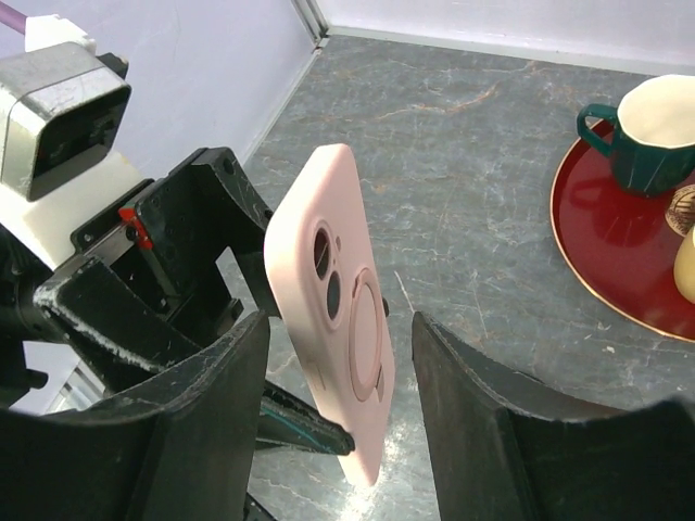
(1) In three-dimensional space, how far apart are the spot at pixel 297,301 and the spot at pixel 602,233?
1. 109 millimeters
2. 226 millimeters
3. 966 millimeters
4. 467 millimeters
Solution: 4
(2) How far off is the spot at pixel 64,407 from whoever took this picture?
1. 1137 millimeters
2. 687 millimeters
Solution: 2
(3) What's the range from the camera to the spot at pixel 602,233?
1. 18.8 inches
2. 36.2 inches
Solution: 1
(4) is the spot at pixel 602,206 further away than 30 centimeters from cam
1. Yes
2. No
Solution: 1
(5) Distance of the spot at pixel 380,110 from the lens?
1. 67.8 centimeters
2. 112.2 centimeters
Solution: 1
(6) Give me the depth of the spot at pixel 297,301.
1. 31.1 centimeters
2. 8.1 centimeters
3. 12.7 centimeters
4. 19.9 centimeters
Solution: 3
